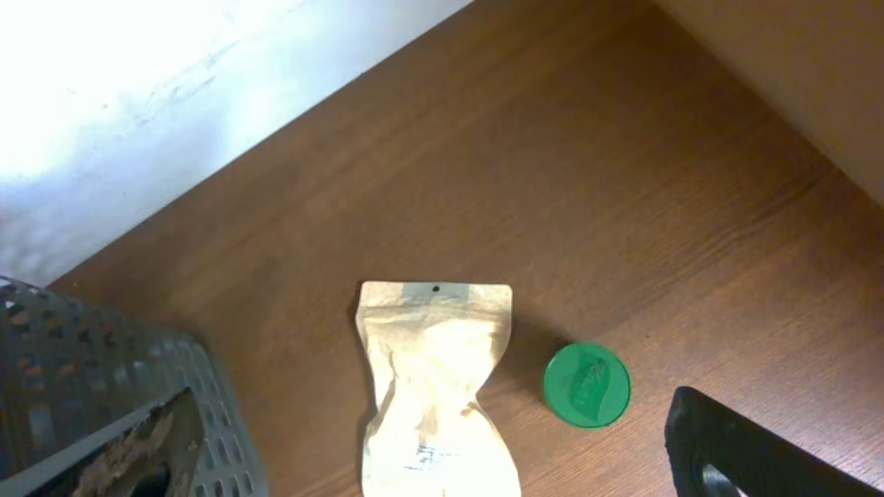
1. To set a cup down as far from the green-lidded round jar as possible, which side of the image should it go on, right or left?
left
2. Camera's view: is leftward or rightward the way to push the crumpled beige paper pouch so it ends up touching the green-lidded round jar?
rightward
